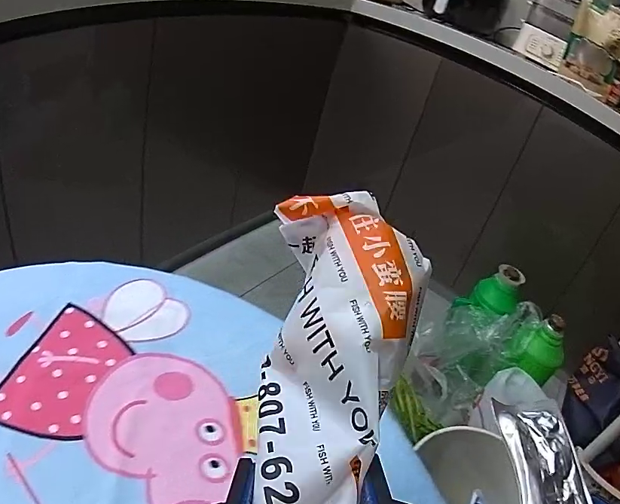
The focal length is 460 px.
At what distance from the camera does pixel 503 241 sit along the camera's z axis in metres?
1.279

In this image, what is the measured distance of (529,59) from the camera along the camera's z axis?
1.242 metres

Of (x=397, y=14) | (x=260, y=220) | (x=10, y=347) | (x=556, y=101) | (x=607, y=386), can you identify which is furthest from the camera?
(x=260, y=220)

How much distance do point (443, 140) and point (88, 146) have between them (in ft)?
3.058

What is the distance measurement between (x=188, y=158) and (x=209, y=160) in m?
0.078

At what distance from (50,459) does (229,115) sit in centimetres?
102.7

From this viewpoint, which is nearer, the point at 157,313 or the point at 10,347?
the point at 10,347

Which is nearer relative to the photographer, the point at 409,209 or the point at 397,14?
the point at 397,14

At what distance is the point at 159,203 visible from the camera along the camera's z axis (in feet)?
3.621

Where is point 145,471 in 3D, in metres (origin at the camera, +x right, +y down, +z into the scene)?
(-0.108, 0.137, 0.260)

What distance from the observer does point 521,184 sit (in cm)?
118.5

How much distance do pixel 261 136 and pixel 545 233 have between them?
2.760 ft

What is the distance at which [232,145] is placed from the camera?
1225 millimetres

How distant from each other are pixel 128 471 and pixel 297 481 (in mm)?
220

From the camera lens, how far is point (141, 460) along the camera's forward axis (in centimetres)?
26.6

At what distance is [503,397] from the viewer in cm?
86.9

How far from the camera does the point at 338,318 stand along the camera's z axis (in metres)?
0.109

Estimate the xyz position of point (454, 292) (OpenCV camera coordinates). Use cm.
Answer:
(46.5, 11.9, 144.4)

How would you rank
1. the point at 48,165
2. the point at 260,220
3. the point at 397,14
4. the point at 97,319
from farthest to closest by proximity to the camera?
1. the point at 260,220
2. the point at 397,14
3. the point at 48,165
4. the point at 97,319

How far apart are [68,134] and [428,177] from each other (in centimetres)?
98.7

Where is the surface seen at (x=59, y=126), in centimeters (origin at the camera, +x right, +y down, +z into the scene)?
(-45.9, -25.9, 76.0)

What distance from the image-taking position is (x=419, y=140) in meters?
1.333

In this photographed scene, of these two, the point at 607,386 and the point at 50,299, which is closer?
the point at 50,299
